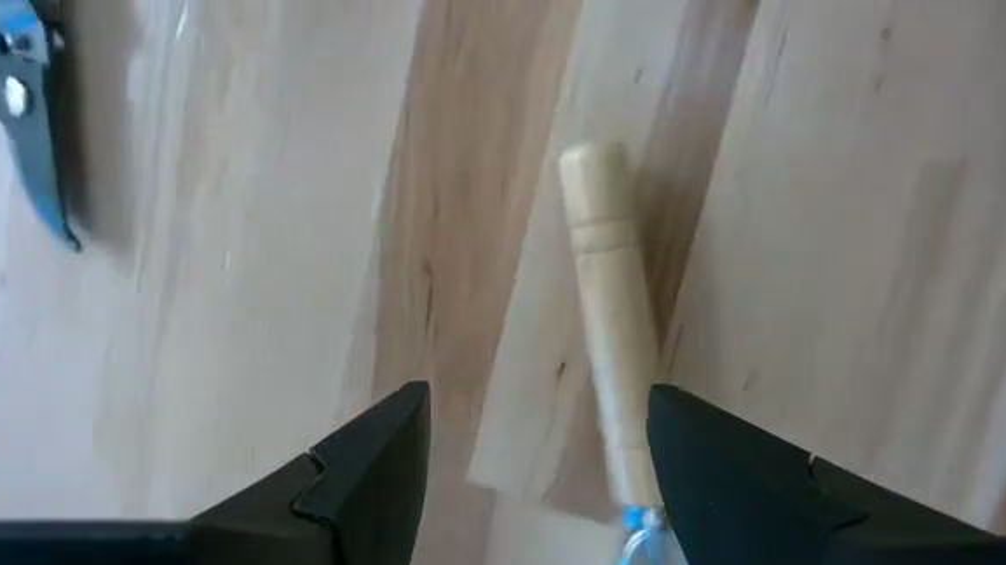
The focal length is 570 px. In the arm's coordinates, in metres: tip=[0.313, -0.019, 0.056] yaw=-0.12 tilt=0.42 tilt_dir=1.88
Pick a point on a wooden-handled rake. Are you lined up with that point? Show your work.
Wooden-handled rake: at (611, 314)
Spot straight below the gripper: (557, 391)
Offset right in the picture ≈ 0.014 m
Offset up in the picture ≈ 0.022 m
Picture right, in the arm's axes = (cos(yaw), sin(yaw)) = (cos(-0.12), sin(-0.12)) = (0.993, -0.120)
Picture up, in the arm's axes = (-sin(yaw), cos(yaw)) = (0.120, 0.993)
Move = offset right × picture right + offset up × picture up = 0.014 × (0.993, -0.120) + 0.022 × (0.120, 0.993) = (0.017, 0.020) m
Goal = tip + move = (0.313, -0.019) + (0.017, 0.020) = (0.330, 0.001) m
Distance to move = √(0.017² + 0.020²) = 0.026 m
Lined up (within 0.02 m)? 0.026 ≥ 0.02, so no
